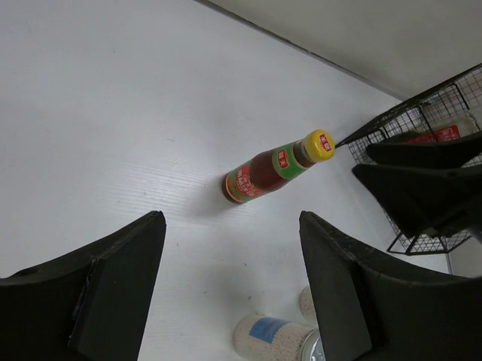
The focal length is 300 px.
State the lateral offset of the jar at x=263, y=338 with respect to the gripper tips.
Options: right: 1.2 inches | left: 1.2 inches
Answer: right: 1.2 inches
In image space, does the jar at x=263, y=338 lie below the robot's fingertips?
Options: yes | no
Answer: yes
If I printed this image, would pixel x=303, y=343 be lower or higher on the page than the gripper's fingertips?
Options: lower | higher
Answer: lower
